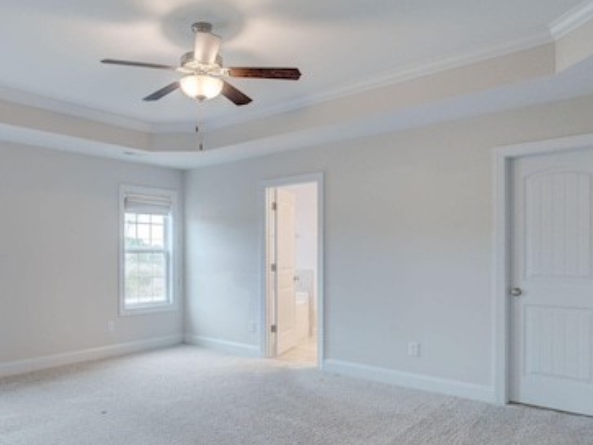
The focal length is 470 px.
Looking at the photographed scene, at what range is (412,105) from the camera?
160 inches

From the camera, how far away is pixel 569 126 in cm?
400

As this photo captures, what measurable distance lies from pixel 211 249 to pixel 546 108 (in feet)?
12.8

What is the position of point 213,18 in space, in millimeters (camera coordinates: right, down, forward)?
(-534, -1243, 2993)

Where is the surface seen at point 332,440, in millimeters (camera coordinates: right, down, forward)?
(230, 1487, 3170)

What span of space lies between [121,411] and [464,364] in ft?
9.73

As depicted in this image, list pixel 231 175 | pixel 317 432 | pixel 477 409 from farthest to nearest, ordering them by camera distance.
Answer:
pixel 231 175 → pixel 477 409 → pixel 317 432

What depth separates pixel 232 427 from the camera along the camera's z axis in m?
3.32

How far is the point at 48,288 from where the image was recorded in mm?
4860

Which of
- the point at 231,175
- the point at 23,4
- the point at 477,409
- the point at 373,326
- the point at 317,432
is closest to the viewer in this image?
the point at 23,4

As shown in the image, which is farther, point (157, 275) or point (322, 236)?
point (157, 275)

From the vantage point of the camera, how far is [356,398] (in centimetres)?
413

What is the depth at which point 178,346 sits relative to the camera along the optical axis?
6.11 meters

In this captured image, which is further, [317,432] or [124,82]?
[124,82]

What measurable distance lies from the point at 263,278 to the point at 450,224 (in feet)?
7.28

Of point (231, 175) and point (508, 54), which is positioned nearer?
point (508, 54)

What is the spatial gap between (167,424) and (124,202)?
3.17 metres

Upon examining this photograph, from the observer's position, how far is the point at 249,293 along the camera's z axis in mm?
5787

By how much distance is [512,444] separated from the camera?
3287 mm

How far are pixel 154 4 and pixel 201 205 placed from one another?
3.66m

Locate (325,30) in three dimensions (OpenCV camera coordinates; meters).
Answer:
(0.16, -1.23, 3.25)

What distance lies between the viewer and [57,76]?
381 cm

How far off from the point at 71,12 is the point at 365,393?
373 centimetres
